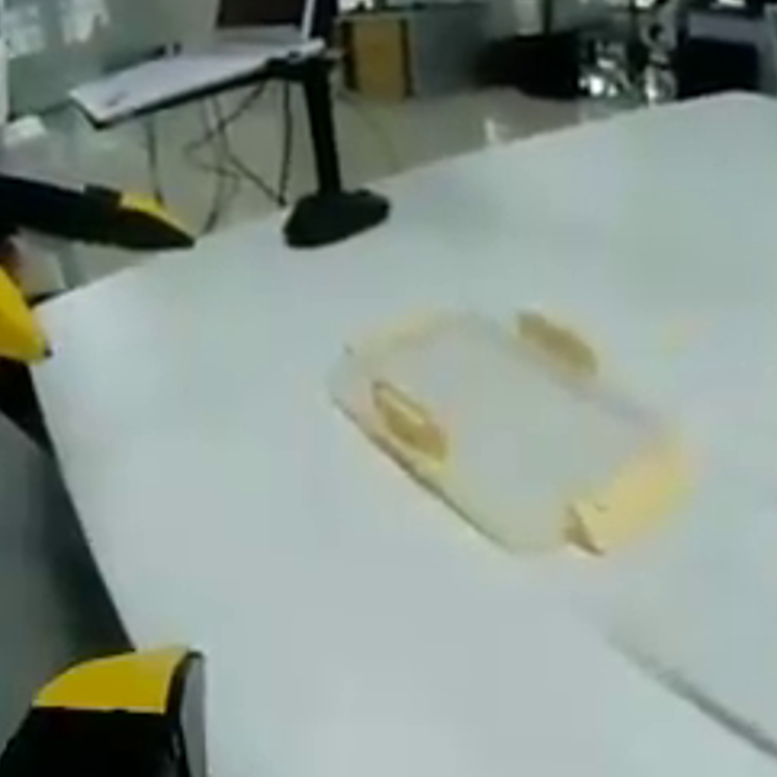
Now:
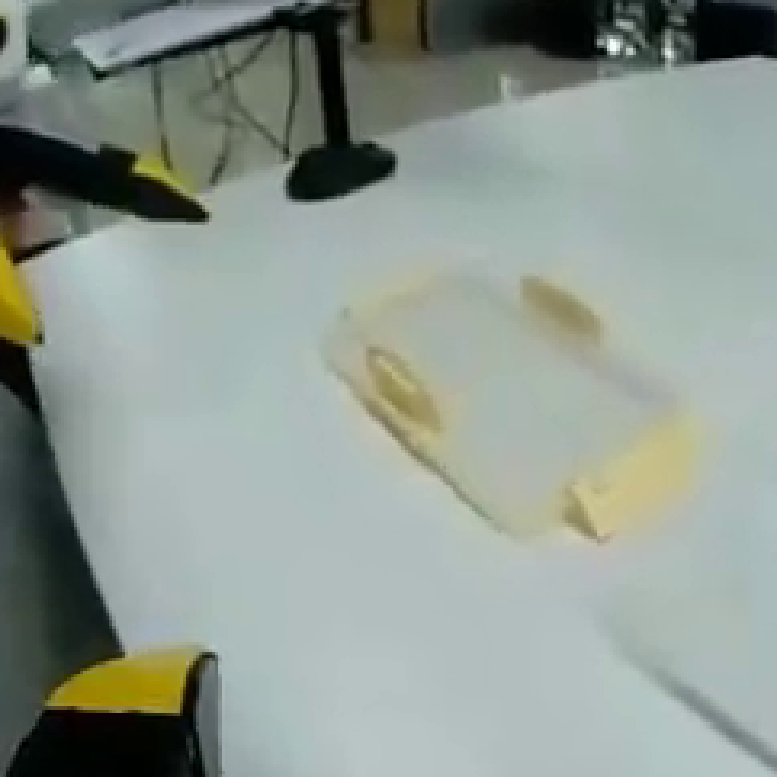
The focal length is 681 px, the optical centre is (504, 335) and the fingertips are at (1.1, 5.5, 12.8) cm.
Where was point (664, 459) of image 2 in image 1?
[658, 479]
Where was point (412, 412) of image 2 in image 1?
[417, 442]
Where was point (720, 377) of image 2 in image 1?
[708, 402]
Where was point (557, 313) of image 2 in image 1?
[553, 346]
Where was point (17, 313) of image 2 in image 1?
[20, 330]
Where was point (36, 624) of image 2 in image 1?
[56, 651]
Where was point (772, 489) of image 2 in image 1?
[764, 504]
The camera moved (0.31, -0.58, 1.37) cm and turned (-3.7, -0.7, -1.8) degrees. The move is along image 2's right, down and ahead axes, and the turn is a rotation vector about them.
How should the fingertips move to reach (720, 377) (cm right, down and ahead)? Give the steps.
Match in image 1: (708, 402)
Lens distortion: too large to triangulate
Depth by eye ≈ 33.8 cm
Right of the camera ≈ 11.1 cm
Down from the camera ≈ 2.2 cm
From the fingertips = (right, down, depth) − fingertips = (11.1, 2.2, 33.8) − (1.1, 5.5, 12.8) = (10.0, -3.3, 21.0) cm
If I closed now, would that point be between the fingertips? no
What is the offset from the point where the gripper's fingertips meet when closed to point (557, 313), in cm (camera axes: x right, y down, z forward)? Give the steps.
Match in image 1: (553, 346)
Lens distortion: small
With the camera's turn undone = (553, 346) rotated by (3.7, 0.7, 1.8) degrees = (562, 304)
Shift in y = 304 − 313 = -9 px, too small to triangulate
Depth by eye ≈ 37.9 cm
Right of the camera = (x − centre x) × depth ÷ focal length = (557 − 504) × 37.9 ÷ 681 = 2.9 cm
Down from the camera = (y − centre y) × depth ÷ focal length = (313 − 335) × 37.9 ÷ 681 = -1.2 cm
From the fingertips = (right, down, depth) − fingertips = (2.9, -1.2, 37.9) − (1.1, 5.5, 12.8) = (1.8, -6.7, 25.1) cm
If I closed now, would that point be between the fingertips? no
